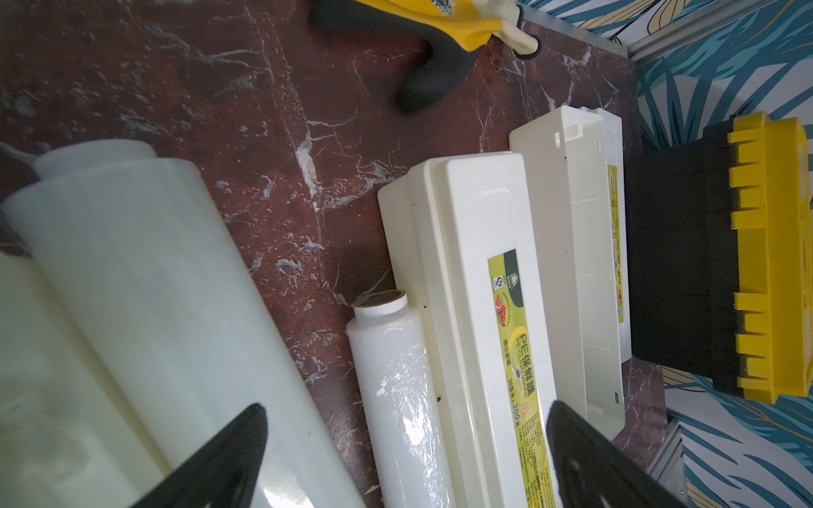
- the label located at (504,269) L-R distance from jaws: 66 millimeters right.
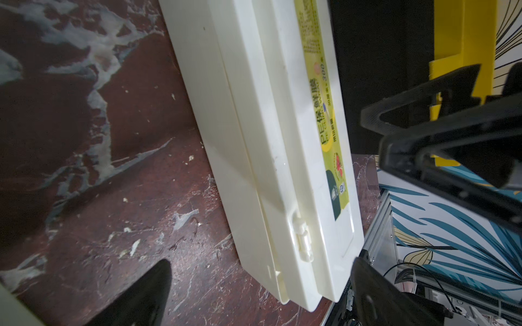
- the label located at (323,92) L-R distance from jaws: 46 millimeters right.
